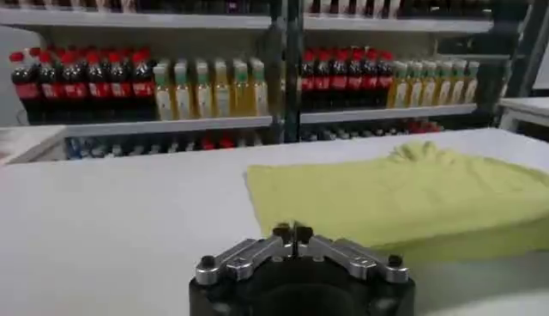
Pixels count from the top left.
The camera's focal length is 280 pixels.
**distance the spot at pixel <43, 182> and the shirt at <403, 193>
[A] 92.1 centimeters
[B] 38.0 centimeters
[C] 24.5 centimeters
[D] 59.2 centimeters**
[D] 59.2 centimeters

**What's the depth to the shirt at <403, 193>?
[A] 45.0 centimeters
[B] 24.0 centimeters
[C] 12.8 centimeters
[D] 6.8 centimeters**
[A] 45.0 centimeters

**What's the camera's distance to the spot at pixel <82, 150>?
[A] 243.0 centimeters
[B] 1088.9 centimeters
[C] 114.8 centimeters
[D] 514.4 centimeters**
[C] 114.8 centimeters

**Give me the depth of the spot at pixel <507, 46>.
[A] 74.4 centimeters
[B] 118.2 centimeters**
[B] 118.2 centimeters

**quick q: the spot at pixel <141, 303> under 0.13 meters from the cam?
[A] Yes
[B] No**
[B] No

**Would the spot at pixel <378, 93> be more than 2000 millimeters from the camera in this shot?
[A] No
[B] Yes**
[A] No

